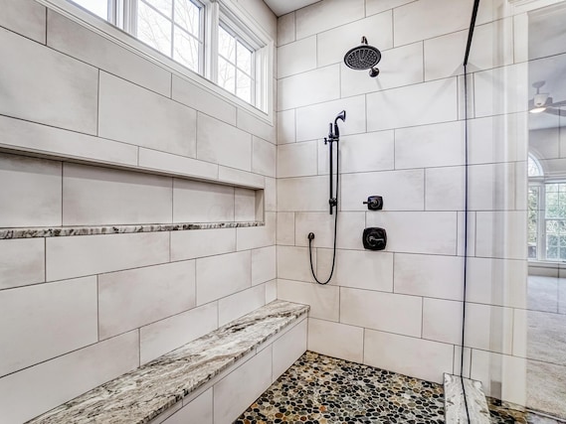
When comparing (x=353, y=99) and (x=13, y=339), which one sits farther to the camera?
(x=353, y=99)

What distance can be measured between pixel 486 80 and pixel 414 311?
1548 millimetres

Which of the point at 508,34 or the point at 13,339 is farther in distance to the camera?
the point at 508,34

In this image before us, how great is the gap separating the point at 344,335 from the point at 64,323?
187cm

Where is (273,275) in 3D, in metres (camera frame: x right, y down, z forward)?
(-0.09, 0.56, 2.54)

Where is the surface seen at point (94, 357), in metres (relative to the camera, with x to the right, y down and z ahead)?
(-0.84, 0.65, 1.23)

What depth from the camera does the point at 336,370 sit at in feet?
6.96

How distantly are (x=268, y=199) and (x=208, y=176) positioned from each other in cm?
73

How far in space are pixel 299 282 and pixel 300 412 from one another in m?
0.99

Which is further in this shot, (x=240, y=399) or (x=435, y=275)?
(x=435, y=275)

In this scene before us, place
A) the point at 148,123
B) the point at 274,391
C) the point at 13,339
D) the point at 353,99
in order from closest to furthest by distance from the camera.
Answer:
the point at 13,339, the point at 148,123, the point at 274,391, the point at 353,99

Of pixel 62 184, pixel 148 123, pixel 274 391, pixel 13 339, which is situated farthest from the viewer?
pixel 274 391

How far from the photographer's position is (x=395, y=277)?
6.95 feet

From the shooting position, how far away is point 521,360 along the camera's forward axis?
156 cm

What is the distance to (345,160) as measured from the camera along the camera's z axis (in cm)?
229

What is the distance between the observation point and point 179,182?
1717 mm

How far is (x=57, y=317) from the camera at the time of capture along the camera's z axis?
111 cm

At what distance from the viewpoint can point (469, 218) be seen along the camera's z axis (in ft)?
6.24

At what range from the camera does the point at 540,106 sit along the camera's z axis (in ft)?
4.55

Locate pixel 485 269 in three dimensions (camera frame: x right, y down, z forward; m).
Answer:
(1.25, 0.36, 1.83)

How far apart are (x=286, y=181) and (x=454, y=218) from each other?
1.28 m

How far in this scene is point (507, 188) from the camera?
1643 millimetres

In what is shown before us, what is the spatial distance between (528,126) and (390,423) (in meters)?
1.69
